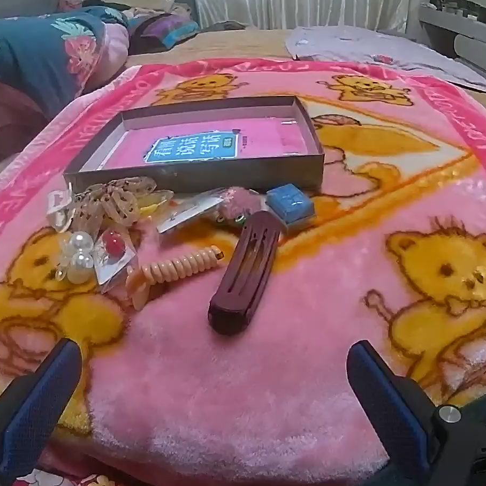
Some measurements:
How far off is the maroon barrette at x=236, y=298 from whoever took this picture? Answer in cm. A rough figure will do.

23 cm

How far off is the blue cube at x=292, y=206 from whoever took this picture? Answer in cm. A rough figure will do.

28 cm

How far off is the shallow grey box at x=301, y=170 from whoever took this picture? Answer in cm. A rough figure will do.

33 cm

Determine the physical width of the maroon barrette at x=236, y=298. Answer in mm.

32 mm

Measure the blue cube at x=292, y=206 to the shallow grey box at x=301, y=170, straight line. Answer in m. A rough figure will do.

0.07 m

